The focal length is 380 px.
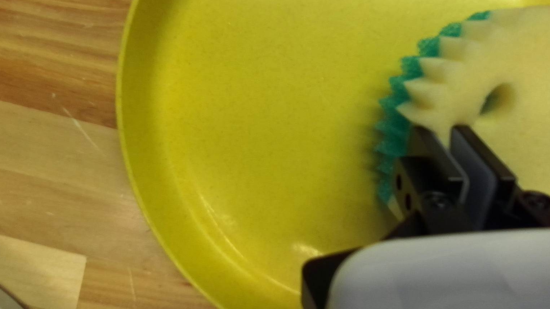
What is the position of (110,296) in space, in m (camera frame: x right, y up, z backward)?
(-0.089, -0.077, -0.209)

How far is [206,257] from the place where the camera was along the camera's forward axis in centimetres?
19.6

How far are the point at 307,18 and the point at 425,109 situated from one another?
8.1 cm

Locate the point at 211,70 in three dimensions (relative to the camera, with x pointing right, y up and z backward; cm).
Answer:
(-3.2, 4.3, -19.6)

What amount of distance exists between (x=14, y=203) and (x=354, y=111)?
0.614 ft

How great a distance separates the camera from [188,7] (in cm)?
19.4

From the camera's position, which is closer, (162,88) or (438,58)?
(438,58)

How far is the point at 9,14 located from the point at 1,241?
0.395 feet

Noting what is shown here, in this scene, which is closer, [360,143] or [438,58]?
[438,58]

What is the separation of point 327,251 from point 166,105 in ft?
0.368

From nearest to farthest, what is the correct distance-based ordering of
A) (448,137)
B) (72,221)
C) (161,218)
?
(448,137), (161,218), (72,221)

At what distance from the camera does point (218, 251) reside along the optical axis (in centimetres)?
19.9

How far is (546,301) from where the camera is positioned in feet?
0.208

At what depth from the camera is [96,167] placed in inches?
8.07

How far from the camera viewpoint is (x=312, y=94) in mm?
194

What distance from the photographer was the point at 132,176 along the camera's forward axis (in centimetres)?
17.6

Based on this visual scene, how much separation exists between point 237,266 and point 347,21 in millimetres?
138

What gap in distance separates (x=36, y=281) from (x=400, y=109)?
208 mm

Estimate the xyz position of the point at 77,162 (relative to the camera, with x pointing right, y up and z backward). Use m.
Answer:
(-0.104, -0.004, -0.205)

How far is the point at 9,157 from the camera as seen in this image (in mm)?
207

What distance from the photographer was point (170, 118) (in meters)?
0.198

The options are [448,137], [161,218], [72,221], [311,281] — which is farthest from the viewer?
[72,221]

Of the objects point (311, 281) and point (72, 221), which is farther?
point (72, 221)
